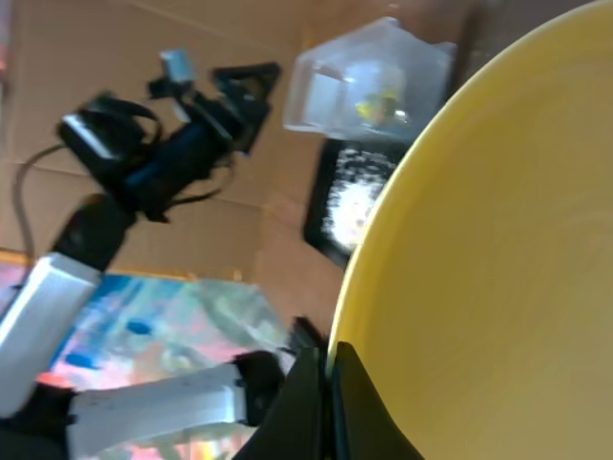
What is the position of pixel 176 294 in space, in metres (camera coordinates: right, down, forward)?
(-0.339, 0.169, 1.099)

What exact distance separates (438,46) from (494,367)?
18.98 inches

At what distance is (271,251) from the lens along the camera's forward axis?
3.400 ft

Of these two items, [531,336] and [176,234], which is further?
[176,234]

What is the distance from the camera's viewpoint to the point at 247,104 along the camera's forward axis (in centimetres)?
43.4

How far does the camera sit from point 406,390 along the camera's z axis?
12.0cm

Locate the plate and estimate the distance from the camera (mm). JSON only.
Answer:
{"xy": [566, 243], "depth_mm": 132}

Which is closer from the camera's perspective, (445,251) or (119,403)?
(445,251)

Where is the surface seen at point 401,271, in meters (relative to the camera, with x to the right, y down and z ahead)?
(0.027, 0.012, 0.115)

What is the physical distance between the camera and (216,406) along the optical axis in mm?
515

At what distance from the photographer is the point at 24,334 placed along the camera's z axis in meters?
0.416

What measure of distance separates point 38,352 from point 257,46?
820 mm

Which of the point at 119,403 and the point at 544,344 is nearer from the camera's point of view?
the point at 544,344

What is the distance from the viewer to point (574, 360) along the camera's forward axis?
136 millimetres

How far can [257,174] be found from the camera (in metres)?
1.076

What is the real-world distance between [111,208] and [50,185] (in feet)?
1.993

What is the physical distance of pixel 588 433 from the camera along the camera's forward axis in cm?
13.6

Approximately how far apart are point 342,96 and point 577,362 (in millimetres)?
705
